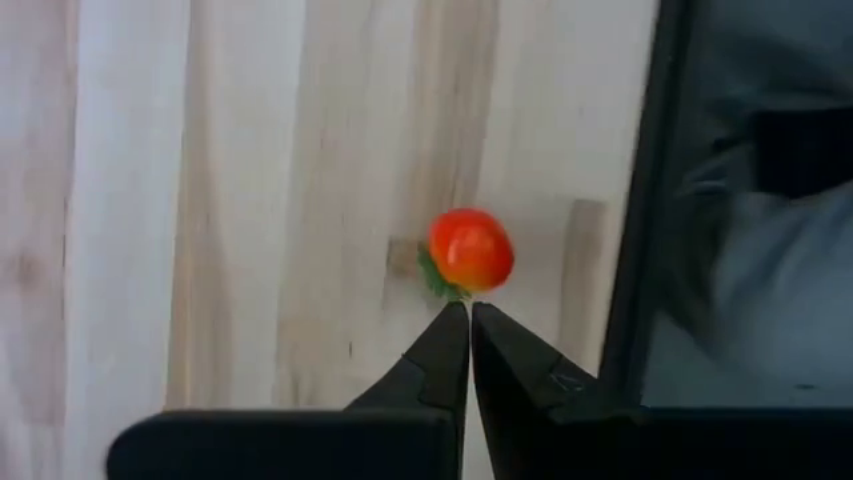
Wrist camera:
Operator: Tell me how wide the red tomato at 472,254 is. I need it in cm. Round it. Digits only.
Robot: 3
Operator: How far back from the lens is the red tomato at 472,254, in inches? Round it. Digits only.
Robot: 6
